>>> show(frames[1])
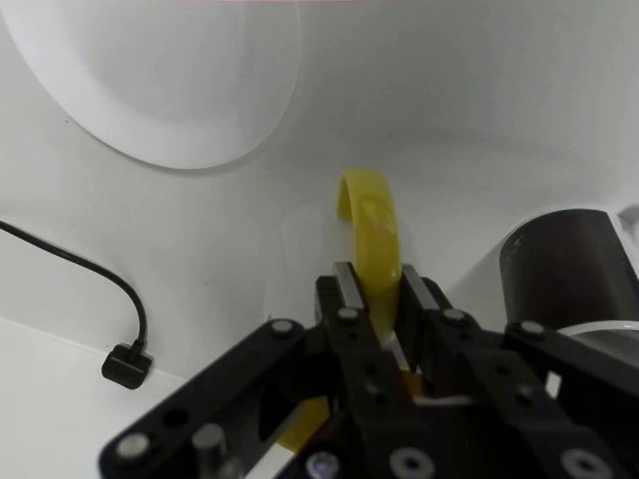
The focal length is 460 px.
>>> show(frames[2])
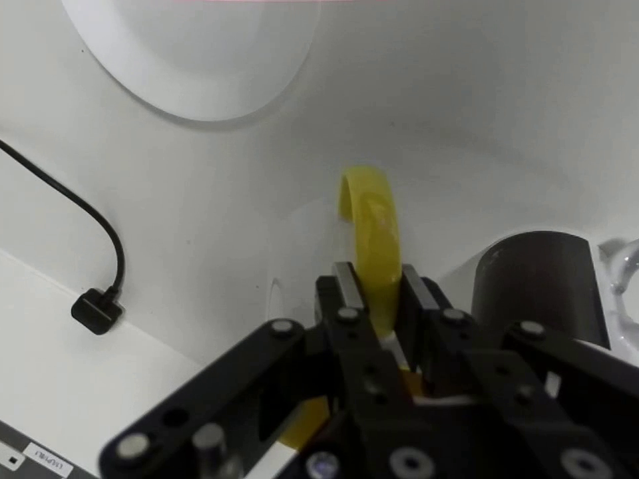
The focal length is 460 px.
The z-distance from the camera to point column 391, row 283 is 15.8 cm.
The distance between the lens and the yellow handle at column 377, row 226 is 16.1 cm.
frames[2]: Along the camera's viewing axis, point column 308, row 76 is 30.5 cm out.
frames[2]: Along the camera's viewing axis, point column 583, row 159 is 28.8 cm out.
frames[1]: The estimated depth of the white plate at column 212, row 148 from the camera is 32.1 cm.
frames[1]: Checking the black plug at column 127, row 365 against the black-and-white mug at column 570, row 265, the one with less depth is the black-and-white mug.
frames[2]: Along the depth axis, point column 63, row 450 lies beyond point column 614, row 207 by 15.8 cm.
